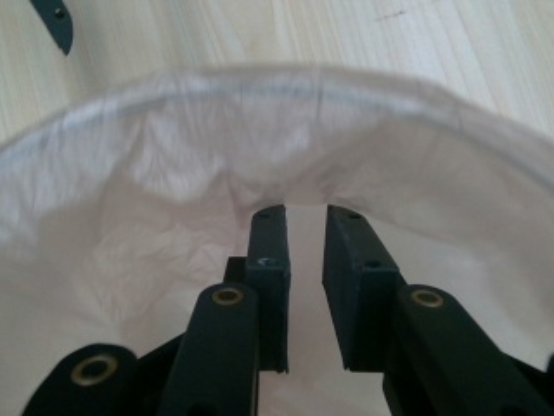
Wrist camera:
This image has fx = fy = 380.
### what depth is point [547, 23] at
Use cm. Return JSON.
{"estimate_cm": 23.0}

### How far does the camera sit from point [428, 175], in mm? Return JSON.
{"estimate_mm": 226}

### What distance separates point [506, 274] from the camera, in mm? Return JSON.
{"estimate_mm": 230}

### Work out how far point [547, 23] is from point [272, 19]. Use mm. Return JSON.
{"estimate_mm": 166}

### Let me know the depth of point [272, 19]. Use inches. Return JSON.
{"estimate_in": 9.0}

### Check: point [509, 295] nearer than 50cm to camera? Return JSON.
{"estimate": true}

